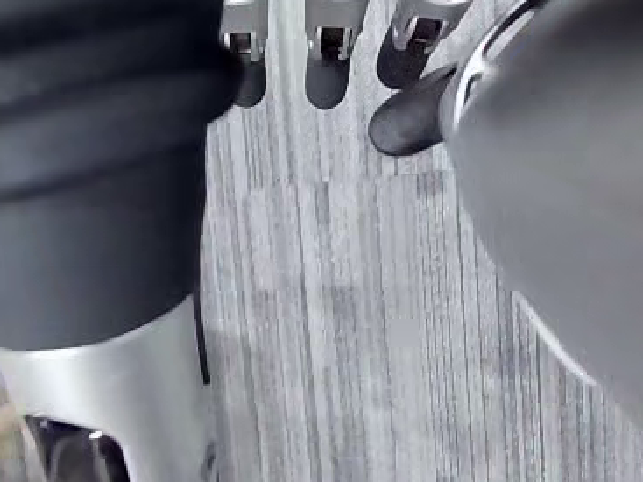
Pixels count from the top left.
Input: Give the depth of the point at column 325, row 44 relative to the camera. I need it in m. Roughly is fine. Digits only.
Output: 0.15
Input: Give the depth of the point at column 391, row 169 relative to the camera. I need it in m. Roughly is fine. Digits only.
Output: 0.63
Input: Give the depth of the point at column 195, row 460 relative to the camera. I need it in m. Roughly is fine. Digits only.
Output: 0.07
